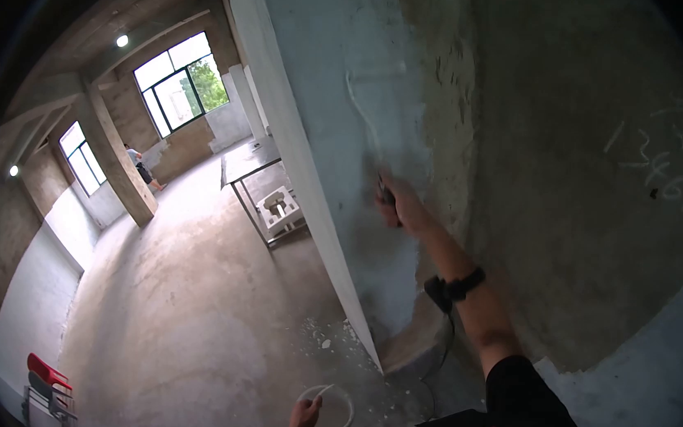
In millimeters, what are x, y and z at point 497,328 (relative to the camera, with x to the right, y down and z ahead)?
(253, 180, 320)

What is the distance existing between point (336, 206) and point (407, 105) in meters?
0.246

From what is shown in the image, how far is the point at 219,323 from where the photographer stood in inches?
73.32

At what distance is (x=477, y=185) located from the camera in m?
0.665

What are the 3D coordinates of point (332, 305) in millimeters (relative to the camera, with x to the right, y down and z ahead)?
(-77, 716, 1883)

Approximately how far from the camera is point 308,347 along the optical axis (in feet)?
5.322

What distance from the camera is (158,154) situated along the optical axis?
210.35 inches

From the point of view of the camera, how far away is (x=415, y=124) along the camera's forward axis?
481 millimetres

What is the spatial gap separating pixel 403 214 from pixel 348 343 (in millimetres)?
1487

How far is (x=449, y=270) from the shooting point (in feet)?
1.282

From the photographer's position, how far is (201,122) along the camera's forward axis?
5.497 metres

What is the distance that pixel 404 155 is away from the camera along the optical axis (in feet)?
1.683

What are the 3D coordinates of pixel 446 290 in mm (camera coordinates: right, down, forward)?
(185, 132, 402)

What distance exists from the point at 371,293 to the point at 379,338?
36.6cm

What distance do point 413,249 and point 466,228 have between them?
256 millimetres

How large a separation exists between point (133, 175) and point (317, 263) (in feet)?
13.813

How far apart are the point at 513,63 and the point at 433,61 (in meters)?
0.200

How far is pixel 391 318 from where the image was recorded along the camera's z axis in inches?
33.61
